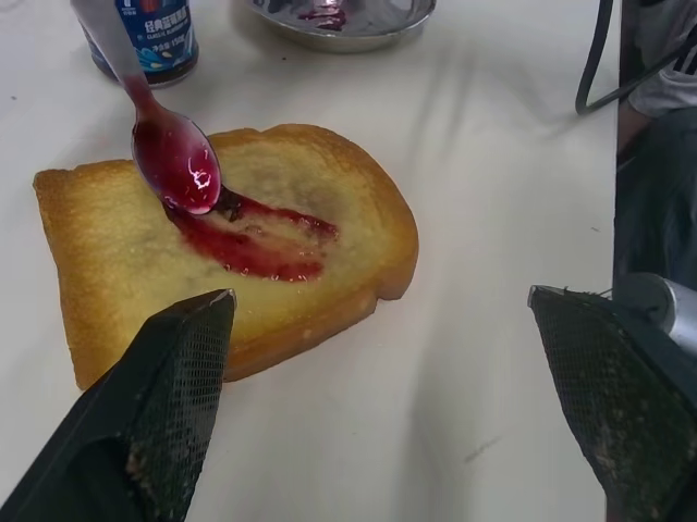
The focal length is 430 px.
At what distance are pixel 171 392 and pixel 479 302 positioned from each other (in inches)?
5.81

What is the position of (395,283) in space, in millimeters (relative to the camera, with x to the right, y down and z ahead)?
(19, 8, 174)

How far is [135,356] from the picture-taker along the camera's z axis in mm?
68

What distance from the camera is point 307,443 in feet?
0.480

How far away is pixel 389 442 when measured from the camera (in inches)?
5.91

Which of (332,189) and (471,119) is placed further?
(471,119)

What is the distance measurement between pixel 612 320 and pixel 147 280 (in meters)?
0.142

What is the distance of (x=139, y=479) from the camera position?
2.30 inches

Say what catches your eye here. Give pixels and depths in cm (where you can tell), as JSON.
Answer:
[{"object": "bread slice", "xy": [326, 185], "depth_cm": 18.6}, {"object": "steel plate", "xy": [415, 14]}]

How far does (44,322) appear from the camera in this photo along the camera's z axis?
0.160 meters

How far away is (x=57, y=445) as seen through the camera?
56 millimetres

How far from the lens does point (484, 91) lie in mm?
279

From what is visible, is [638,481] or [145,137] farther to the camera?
[145,137]

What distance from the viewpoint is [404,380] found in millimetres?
164

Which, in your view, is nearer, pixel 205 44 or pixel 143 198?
pixel 143 198

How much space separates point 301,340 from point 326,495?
0.051 metres

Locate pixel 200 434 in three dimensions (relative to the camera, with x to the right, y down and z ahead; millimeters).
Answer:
(-27, 31, 78)

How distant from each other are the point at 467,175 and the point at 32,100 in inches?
9.30
